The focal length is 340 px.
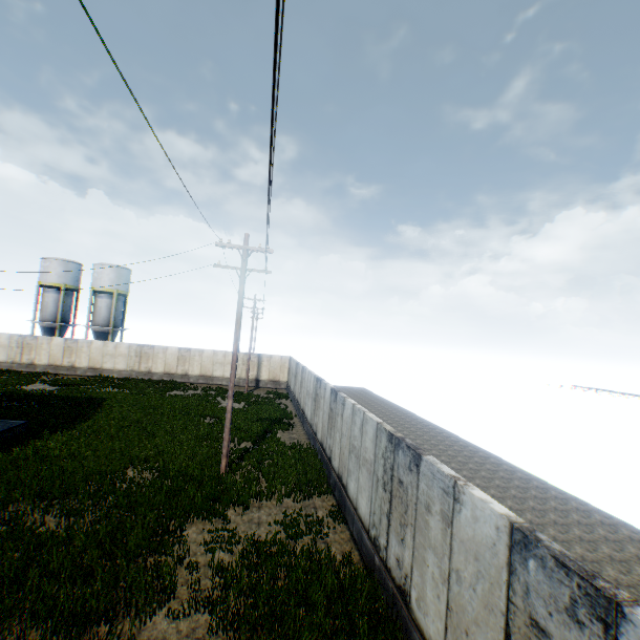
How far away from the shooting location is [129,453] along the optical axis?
14.4m

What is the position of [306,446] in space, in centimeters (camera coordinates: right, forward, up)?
(-70, 1751, -669)

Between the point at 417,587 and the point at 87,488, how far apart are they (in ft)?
33.9

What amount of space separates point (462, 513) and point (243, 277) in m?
11.1

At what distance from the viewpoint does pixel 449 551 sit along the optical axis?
534 cm

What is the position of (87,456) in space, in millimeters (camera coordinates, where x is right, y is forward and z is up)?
(-9585, 13624, -5684)

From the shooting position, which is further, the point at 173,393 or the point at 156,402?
the point at 173,393

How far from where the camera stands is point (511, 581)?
4.08 metres

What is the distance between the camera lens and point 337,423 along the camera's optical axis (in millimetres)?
13252

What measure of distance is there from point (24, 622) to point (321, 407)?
39.3ft

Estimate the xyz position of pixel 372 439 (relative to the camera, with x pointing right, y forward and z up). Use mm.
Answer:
(1450, 9196, -3301)

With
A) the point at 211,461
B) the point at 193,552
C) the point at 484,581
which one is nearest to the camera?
the point at 484,581

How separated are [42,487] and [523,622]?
13.3 metres

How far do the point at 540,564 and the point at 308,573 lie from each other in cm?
571

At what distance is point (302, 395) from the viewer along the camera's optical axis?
23795mm

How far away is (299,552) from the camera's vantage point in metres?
8.57

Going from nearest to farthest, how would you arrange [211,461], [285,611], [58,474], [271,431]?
[285,611]
[58,474]
[211,461]
[271,431]

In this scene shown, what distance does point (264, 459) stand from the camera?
1538 cm

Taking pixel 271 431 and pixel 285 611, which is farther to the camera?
pixel 271 431

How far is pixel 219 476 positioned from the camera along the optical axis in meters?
12.7

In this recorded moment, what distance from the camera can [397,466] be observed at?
7535mm

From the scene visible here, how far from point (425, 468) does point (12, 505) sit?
1234cm

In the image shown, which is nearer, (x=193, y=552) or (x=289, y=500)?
(x=193, y=552)
